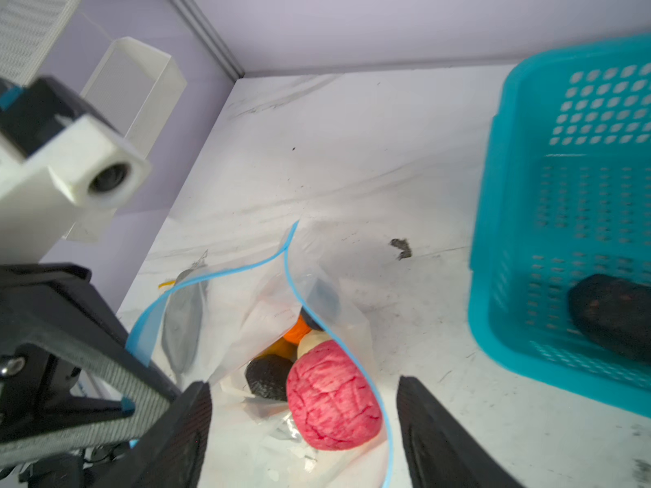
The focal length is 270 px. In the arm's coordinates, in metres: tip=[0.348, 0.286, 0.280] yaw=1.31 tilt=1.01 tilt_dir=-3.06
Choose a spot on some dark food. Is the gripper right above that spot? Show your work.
Dark food: pixel (625, 314)
Spot straight below the gripper: (376, 385)
Offset right in the picture: about 0.171 m
Offset up in the picture: about 0.042 m
Picture right, in the arm's axes = (cos(yaw), sin(yaw)) = (cos(1.31), sin(1.31)) = (0.258, 0.966)
Picture up, in the arm's axes = (-sin(yaw), cos(yaw)) = (-0.966, 0.258)
Move = offset right * picture right + offset up * picture up = 0.171 * (0.258, 0.966) + 0.042 * (-0.966, 0.258) = (0.004, 0.176) m
Goal = tip + move = (0.348, 0.286) + (0.004, 0.176) = (0.352, 0.462) m
Distance to move = sqrt(0.004^2 + 0.176^2) = 0.176 m
Lined up (within 0.02 m)? 0.176 >= 0.02, so no
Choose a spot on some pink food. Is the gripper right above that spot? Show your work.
Pink food: pixel (335, 407)
Spot straight below the gripper: (376, 385)
Offset right in the picture: about -0.027 m
Offset up in the picture: about -0.012 m
Picture right, in the arm's axes = (cos(yaw), sin(yaw)) = (cos(1.31), sin(1.31)) = (0.258, 0.966)
Picture up, in the arm's axes = (-sin(yaw), cos(yaw)) = (-0.966, 0.258)
Move = offset right * picture right + offset up * picture up = -0.027 * (0.258, 0.966) + (-0.012) * (-0.966, 0.258) = (0.005, -0.029) m
Goal = tip + move = (0.348, 0.286) + (0.005, -0.029) = (0.353, 0.257) m
Distance to move = sqrt(0.005^2 + (-0.029)^2) = 0.029 m
Lined up (within 0.02 m)? 0.029 >= 0.02, so no
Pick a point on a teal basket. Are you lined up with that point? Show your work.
Teal basket: pixel (589, 194)
Spot straight below the gripper: (376, 385)
Offset right in the picture: about 0.206 m
Offset up in the picture: about 0.162 m
Picture right, in the arm's axes = (cos(yaw), sin(yaw)) = (cos(1.31), sin(1.31)) = (0.258, 0.966)
Picture up, in the arm's axes = (-sin(yaw), cos(yaw)) = (-0.966, 0.258)
Move = offset right * picture right + offset up * picture up = 0.206 * (0.258, 0.966) + 0.162 * (-0.966, 0.258) = (-0.103, 0.241) m
Goal = tip + move = (0.348, 0.286) + (-0.103, 0.241) = (0.245, 0.527) m
Distance to move = sqrt((-0.103)^2 + 0.241^2) = 0.262 m
Lined up (within 0.02 m)? 0.262 >= 0.02, so no
